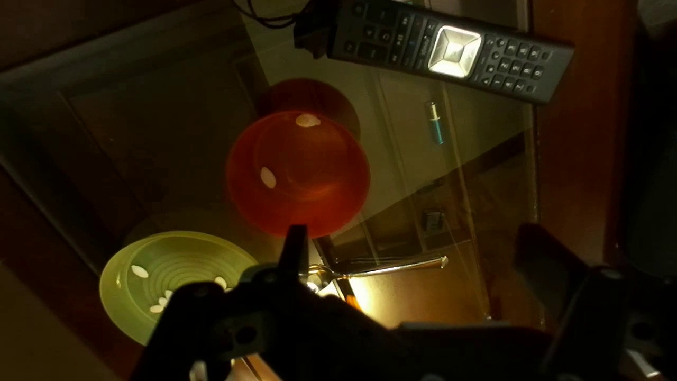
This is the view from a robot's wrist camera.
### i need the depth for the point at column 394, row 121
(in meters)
0.424 m

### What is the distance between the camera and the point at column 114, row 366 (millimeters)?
525 mm

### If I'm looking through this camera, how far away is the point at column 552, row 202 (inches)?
16.1 in

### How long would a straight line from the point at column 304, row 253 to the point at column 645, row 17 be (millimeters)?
359 mm

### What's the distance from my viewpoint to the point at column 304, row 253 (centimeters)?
13.9 cm

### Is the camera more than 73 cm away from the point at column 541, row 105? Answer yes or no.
no

